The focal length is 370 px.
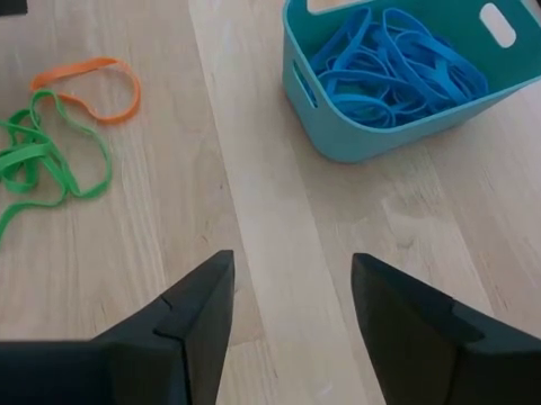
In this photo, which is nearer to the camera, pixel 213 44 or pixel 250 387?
pixel 250 387

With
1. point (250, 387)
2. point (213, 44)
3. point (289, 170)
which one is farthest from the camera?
point (213, 44)

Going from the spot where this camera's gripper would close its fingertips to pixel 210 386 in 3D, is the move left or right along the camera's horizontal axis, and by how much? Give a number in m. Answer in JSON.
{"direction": "left", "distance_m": 0.021}

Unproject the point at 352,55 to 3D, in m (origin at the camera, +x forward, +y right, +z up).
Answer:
(0.239, 0.053, 0.096)

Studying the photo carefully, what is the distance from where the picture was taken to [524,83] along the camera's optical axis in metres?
0.207

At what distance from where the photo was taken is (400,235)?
232mm

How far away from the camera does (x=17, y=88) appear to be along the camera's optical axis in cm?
23.0

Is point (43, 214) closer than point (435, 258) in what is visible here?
Yes

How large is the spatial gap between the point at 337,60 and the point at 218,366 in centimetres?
20.9

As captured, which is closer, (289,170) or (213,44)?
(289,170)

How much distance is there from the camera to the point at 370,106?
0.226 metres

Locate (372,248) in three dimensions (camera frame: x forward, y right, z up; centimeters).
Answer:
(22.7, 6.3, -2.8)

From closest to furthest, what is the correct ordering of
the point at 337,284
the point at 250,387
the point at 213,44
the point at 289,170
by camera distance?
the point at 250,387 < the point at 337,284 < the point at 289,170 < the point at 213,44

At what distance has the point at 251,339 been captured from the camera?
0.199 meters

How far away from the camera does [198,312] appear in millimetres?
67

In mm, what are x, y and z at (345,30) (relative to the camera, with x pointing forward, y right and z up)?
(246, 50, 115)

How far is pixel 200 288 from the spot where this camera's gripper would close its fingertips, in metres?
0.039

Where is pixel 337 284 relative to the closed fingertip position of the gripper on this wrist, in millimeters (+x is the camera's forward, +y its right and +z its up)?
(107, 32, -29)

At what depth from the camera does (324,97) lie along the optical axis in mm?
188

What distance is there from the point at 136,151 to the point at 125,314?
0.323 ft

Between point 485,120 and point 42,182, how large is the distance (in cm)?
30.3

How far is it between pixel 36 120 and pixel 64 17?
88mm

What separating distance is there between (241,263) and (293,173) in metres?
0.067

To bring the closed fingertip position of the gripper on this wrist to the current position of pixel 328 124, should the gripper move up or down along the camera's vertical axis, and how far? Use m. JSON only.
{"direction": "up", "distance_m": 0.062}

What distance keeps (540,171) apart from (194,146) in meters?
0.244

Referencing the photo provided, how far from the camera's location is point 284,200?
0.229 metres

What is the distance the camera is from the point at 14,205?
204 mm
